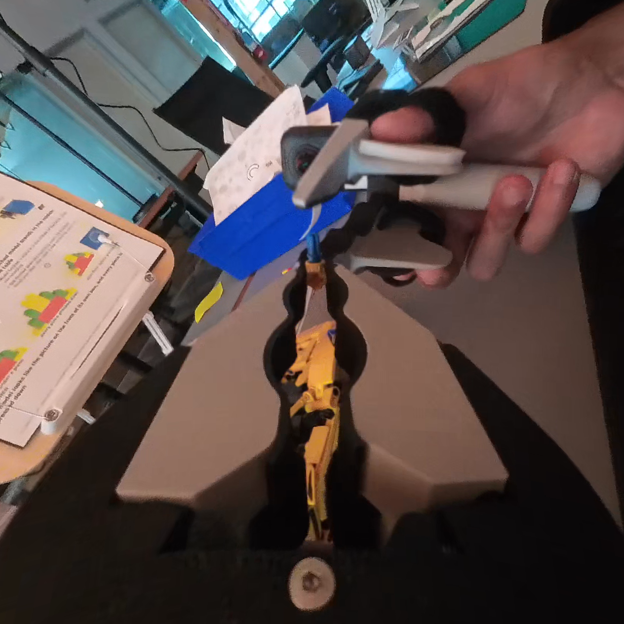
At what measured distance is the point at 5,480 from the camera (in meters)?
0.396

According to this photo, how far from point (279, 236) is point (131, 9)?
608.8 centimetres

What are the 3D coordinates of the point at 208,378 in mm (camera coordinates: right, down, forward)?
(-22, 14, 86)

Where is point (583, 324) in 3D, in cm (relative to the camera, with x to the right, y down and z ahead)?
(14.7, 0.7, 21.0)

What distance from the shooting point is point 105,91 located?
439.6 cm

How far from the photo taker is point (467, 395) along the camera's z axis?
8.1 centimetres

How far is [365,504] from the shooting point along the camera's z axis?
224 mm

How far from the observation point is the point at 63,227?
1.722ft

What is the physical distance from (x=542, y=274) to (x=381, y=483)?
9.09 inches

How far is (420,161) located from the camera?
160mm

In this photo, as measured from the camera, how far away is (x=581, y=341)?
8.09 inches

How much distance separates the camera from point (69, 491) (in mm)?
65

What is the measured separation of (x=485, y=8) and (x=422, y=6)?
47.9 centimetres

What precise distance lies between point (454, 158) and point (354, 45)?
1186 mm

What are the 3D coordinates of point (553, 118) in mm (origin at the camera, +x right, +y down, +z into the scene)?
(127, -102, 204)

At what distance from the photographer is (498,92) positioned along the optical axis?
19.9 centimetres
